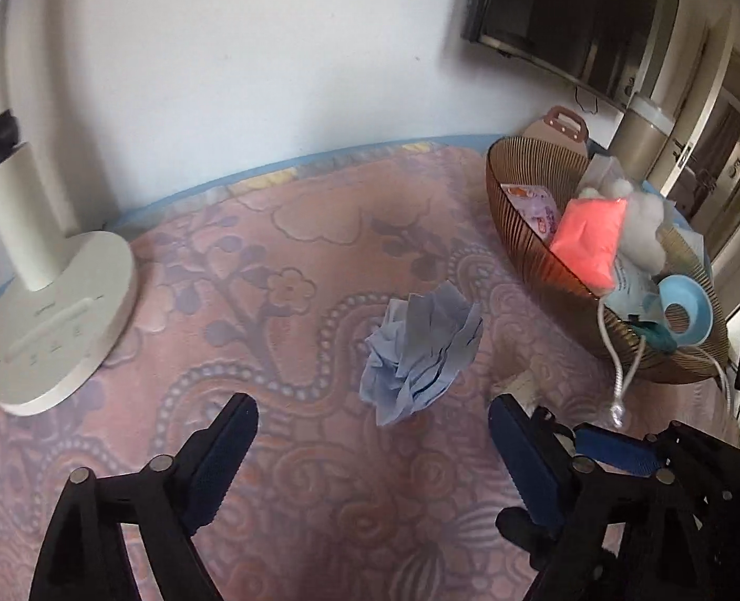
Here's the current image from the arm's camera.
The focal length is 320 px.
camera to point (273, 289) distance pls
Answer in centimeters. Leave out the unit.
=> 18.7
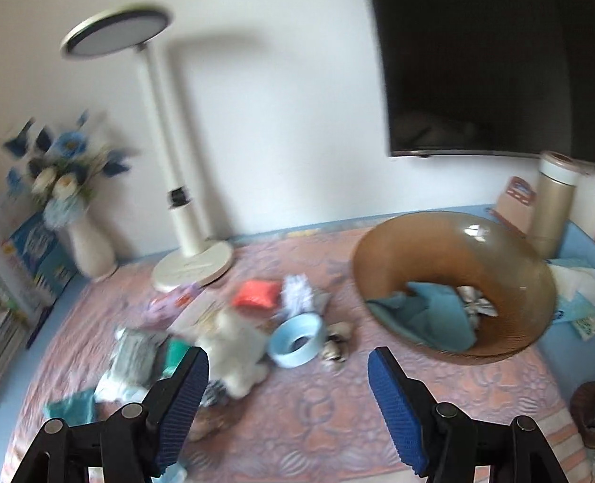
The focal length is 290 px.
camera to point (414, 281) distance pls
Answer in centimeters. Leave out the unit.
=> 39.0
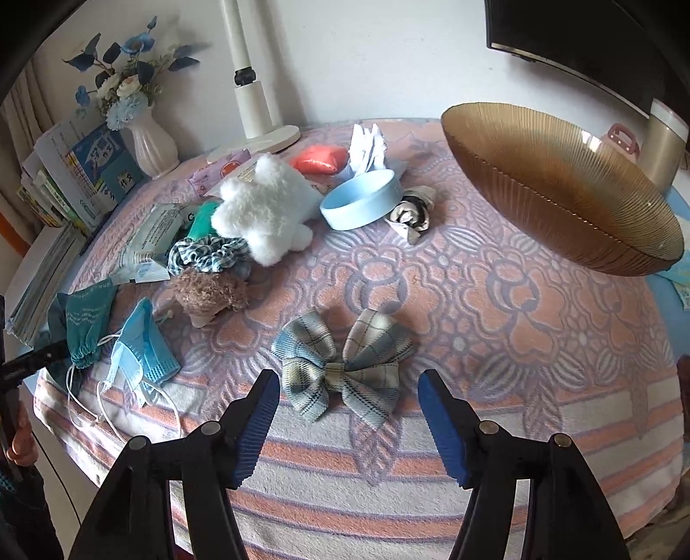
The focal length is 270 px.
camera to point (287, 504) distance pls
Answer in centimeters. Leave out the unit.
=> 10.3
